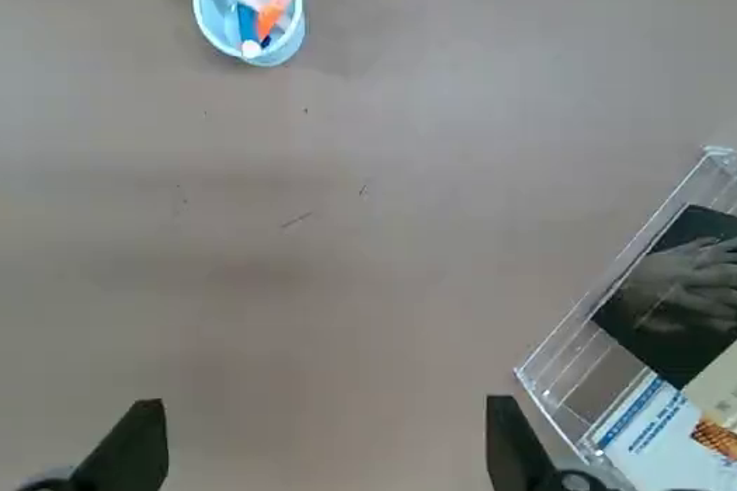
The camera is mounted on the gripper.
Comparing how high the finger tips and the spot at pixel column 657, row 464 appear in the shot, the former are higher.
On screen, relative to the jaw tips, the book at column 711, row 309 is higher.
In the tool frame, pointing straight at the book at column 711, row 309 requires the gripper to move down.
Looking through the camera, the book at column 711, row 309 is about 465 mm away.
